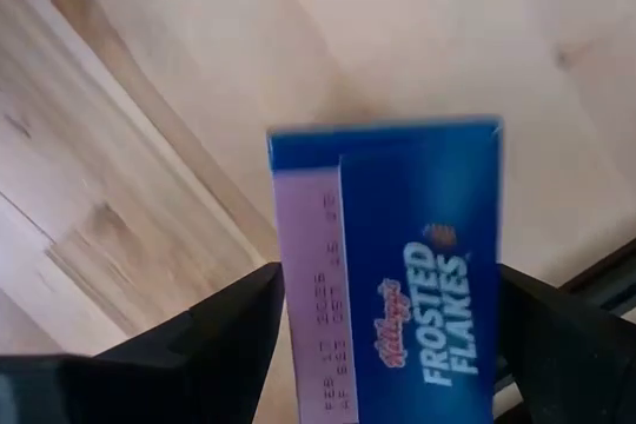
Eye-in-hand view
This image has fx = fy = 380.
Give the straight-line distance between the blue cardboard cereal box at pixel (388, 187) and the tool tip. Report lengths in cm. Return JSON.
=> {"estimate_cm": 4.5}
